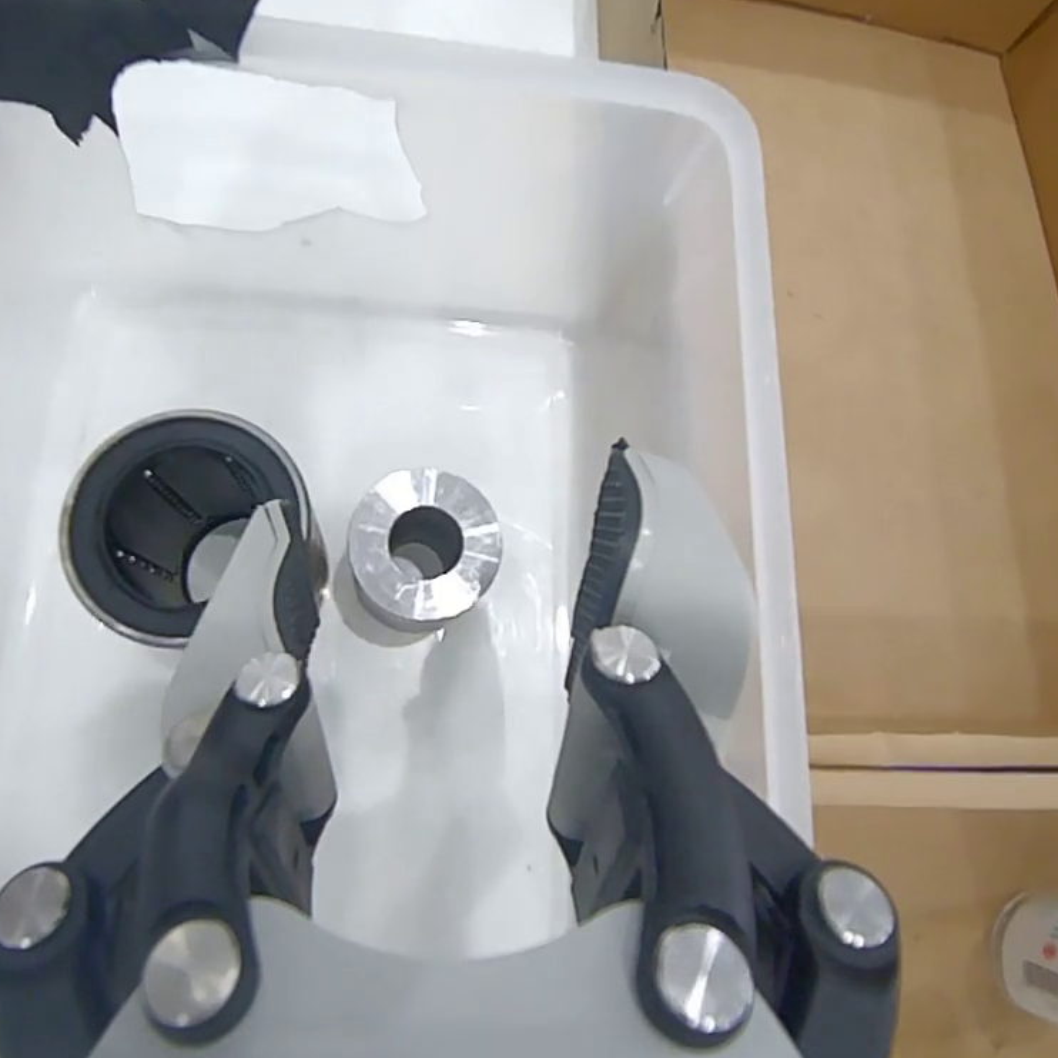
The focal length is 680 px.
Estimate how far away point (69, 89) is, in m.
0.150
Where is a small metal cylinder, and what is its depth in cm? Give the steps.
Pixel: (422, 531)
Opposite edges: (364, 605), (478, 491)
Apparent span = sqrt((478 - 364)^2 + (605 - 491)^2) = 161 px
Physical span ≈ 4.0 cm
Distance = focal length * physical span / apparent span = 680 * 4.0 / 161 = 16.9 cm
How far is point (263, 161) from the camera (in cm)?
17.3
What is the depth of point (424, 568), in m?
0.187
